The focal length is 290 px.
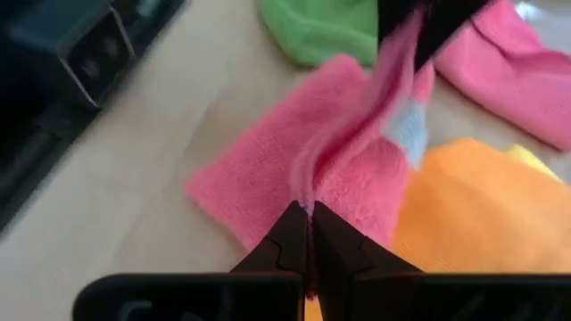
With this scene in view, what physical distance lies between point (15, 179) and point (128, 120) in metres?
0.064

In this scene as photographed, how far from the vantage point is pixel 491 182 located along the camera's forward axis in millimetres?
181

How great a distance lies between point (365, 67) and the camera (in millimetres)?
245

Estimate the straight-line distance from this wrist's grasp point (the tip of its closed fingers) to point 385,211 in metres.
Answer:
0.045

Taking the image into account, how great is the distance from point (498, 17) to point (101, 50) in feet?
1.076

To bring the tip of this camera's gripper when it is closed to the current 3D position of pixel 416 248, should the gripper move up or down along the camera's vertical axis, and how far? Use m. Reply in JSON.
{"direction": "down", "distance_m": 0.029}

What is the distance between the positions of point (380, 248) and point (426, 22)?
10.2 cm

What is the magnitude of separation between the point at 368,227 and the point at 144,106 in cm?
15.4

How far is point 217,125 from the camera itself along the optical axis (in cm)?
19.2

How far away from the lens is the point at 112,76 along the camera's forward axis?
170mm

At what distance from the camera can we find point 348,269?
0.062m

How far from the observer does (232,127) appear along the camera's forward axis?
0.638 feet

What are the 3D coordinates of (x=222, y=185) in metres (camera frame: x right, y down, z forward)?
(-0.035, 0.014, 0.164)

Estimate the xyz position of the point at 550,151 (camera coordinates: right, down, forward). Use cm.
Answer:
(24.4, -1.0, 26.2)

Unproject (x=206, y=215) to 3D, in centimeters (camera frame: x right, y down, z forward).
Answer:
(-4.5, 3.1, 16.7)

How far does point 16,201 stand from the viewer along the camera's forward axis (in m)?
0.148

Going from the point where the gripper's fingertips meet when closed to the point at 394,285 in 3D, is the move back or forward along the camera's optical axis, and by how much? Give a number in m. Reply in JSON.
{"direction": "back", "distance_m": 0.066}

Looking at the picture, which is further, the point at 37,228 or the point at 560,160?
the point at 560,160

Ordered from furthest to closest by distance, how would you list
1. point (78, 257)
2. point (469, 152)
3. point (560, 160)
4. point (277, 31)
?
point (560, 160) > point (277, 31) > point (469, 152) > point (78, 257)

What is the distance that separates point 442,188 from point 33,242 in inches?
8.91

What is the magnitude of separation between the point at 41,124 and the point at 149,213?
82 millimetres

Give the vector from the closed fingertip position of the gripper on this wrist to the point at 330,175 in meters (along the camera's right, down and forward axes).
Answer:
(0.011, -0.013, 0.021)

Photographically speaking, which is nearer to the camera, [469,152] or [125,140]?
[125,140]

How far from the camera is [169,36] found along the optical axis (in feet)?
0.701

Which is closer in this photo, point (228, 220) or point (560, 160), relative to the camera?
point (228, 220)

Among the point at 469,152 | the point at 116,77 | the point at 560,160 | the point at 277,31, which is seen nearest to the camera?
the point at 116,77

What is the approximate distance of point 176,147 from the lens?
0.180 meters
